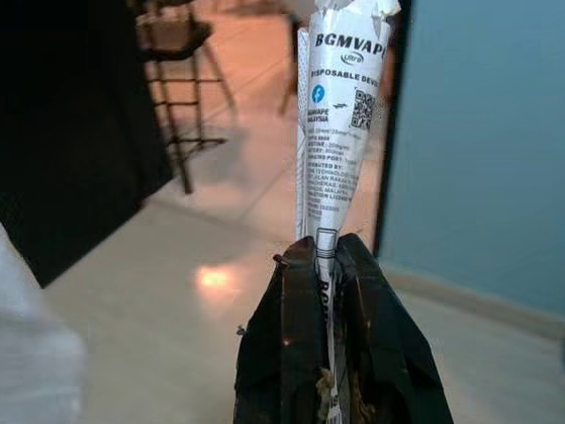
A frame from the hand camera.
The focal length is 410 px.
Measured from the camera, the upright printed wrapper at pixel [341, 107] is 9 centimetres away.
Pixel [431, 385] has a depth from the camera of 7 centimetres.
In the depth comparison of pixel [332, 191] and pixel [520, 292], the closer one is pixel [332, 191].
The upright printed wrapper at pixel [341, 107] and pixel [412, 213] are 83 centimetres apart.
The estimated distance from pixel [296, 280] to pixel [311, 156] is 3 centimetres.
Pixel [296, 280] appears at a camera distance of 8 centimetres.
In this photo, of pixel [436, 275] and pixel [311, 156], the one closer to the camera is pixel [311, 156].
